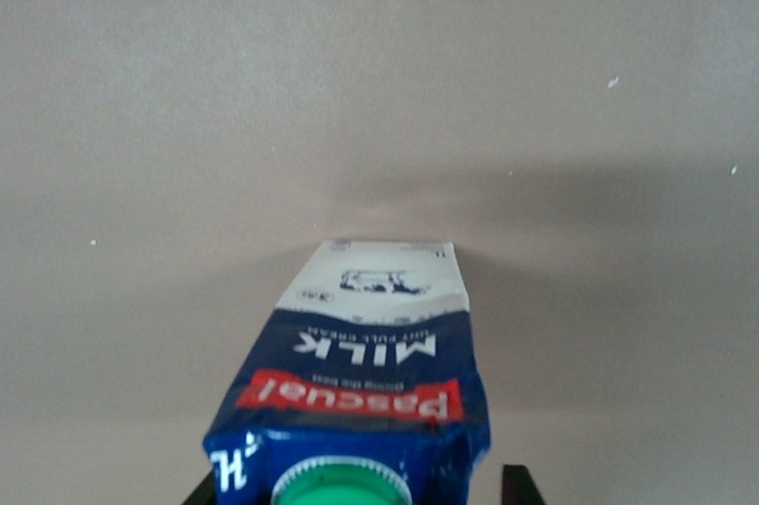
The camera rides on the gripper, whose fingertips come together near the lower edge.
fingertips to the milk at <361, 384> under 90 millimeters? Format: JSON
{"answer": true}
